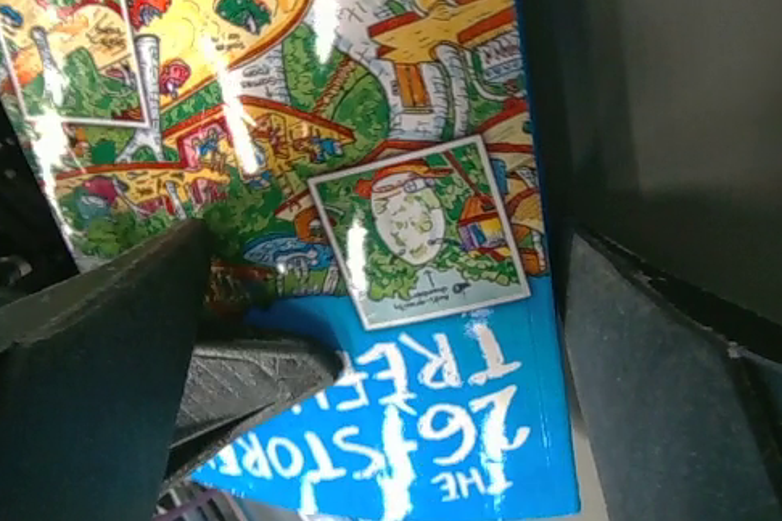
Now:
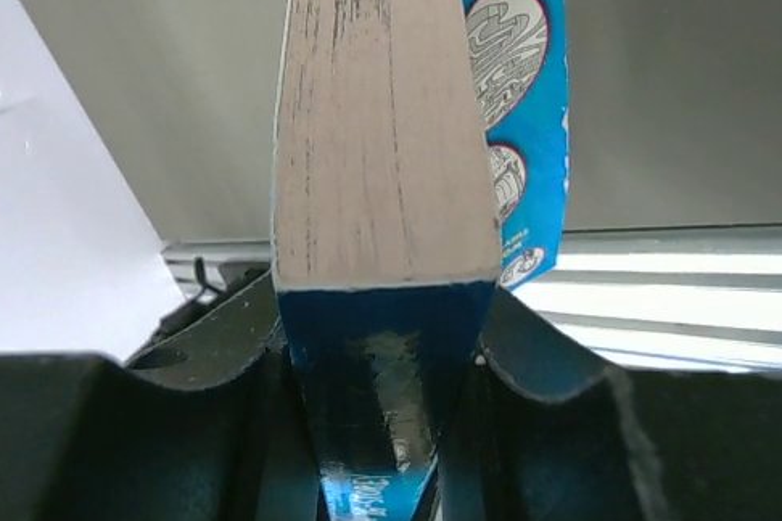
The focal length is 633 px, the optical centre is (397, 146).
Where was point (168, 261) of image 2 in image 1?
hidden
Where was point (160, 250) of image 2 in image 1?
hidden
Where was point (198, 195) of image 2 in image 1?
hidden
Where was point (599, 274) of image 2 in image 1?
out of view
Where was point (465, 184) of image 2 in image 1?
moved
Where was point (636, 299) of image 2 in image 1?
out of view
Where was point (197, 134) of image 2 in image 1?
hidden
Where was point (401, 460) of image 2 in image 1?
moved
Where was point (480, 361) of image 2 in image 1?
on the gripper
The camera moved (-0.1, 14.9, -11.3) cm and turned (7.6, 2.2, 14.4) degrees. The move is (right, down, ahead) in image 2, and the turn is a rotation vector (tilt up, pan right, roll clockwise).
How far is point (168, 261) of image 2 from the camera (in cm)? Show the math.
Same point in image 1: hidden, so can't triangulate
Estimated depth ≈ 86.8 cm
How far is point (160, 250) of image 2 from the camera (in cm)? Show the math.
Same point in image 1: hidden, so can't triangulate
Estimated depth ≈ 88.2 cm
